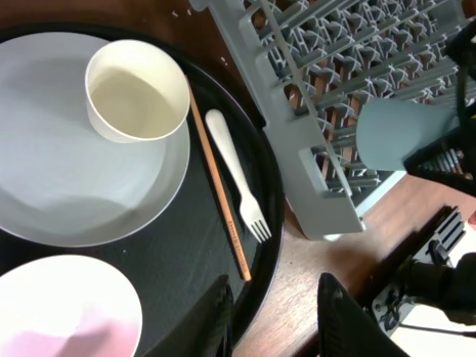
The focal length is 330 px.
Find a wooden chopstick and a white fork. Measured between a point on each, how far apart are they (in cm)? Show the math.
Wooden chopstick: at (242, 263), depth ≈ 38.0 cm
White fork: at (251, 212), depth ≈ 38.9 cm
Offset across the image ≈ 5.8 cm
Depth offset = 38.9 − 38.0 = 0.9 cm
Distance = √(offset across the image² + depth offset²) = √(5.8² + 0.9²) = 5.9 cm
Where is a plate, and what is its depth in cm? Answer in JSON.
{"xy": [71, 188], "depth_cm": 29.5}
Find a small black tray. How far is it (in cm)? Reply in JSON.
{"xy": [171, 258], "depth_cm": 34.1}
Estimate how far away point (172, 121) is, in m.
0.28
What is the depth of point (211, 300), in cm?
7.5
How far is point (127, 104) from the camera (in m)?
0.32
